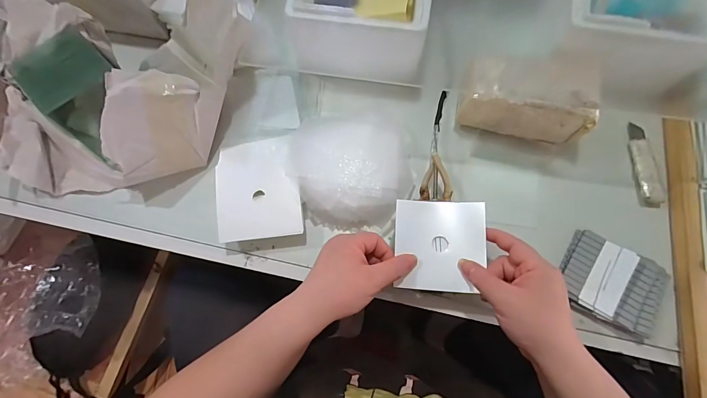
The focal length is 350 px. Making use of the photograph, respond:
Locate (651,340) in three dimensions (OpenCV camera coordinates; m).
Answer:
(0.326, 0.154, 0.386)

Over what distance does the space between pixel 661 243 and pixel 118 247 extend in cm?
74.6

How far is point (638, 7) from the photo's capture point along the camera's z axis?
0.431 m

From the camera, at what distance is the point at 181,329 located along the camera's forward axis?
2.148ft

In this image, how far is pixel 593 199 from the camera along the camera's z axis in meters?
0.445

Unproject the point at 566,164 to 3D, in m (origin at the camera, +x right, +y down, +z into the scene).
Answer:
(0.275, -0.044, 0.456)

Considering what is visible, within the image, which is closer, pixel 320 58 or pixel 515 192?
pixel 515 192

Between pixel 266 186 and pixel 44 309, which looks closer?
pixel 266 186

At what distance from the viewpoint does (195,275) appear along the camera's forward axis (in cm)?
66.6

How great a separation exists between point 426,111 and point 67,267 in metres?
0.582

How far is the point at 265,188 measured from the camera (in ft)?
1.380

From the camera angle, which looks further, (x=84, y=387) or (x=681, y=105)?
(x=84, y=387)

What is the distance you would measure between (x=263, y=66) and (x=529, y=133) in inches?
14.32

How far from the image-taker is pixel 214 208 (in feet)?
1.380

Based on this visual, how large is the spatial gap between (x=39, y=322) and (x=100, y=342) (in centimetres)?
8.6

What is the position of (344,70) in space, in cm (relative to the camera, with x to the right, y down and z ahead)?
(-1.3, -18.3, 50.2)

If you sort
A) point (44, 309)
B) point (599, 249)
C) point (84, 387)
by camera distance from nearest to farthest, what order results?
point (599, 249)
point (44, 309)
point (84, 387)

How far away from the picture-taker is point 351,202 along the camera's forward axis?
402 millimetres

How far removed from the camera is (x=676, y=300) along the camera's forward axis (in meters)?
0.394

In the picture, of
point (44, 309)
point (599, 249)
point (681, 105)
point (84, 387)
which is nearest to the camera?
point (599, 249)

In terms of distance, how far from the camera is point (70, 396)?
58.8 centimetres

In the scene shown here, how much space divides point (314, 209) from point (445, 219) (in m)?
0.149

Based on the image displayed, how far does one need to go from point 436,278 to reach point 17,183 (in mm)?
539
